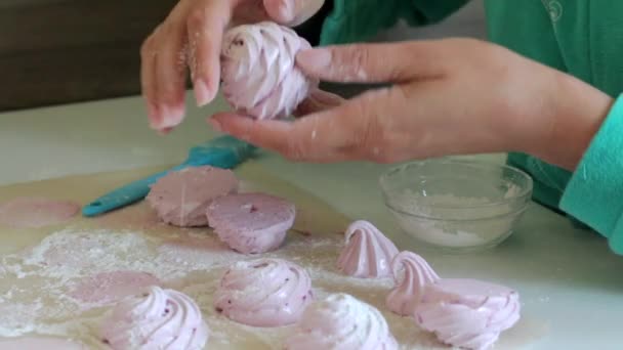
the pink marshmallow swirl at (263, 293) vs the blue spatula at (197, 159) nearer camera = pink marshmallow swirl
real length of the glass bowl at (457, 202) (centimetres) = 9
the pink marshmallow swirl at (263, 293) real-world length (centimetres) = 5
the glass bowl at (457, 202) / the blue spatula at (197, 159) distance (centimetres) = 20
